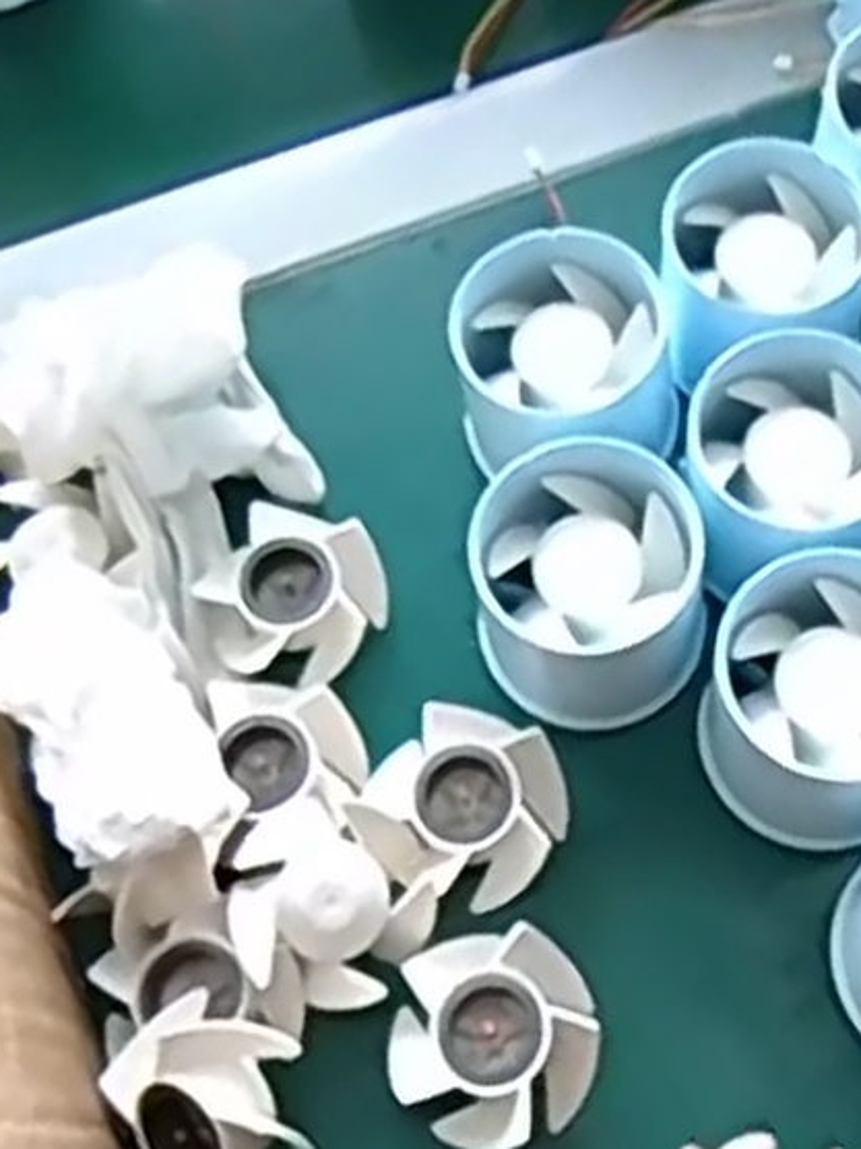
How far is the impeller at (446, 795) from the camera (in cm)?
37.3
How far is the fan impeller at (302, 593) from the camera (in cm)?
39.4
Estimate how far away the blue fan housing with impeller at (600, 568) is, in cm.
38.3
